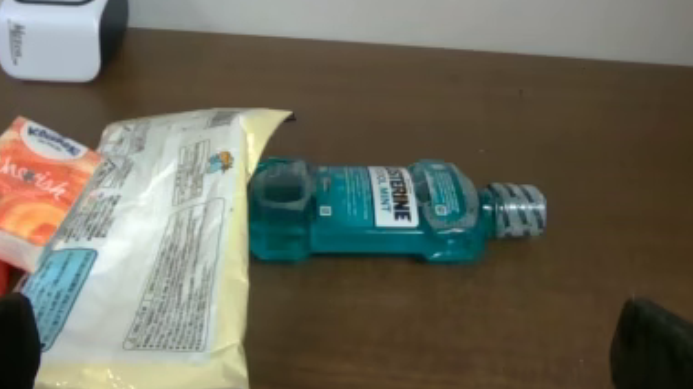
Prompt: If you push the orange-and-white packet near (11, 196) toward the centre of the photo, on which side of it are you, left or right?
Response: left

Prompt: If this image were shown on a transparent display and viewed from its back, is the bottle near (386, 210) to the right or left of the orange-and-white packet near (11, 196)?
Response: left

